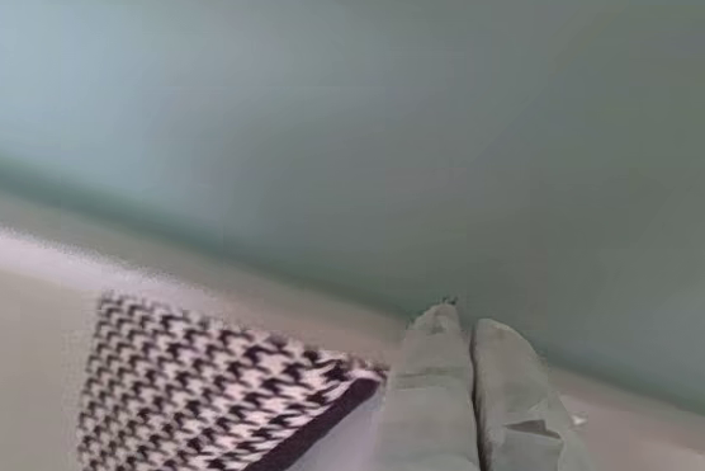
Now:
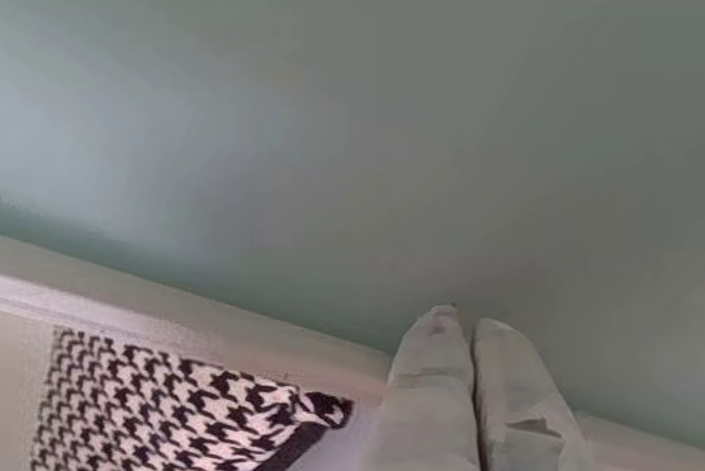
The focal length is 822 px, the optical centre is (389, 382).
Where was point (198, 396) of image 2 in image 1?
[253, 352]
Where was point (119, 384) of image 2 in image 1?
[172, 338]
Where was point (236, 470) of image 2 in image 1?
[288, 425]
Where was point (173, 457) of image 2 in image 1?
[225, 411]
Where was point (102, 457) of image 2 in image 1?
[152, 410]
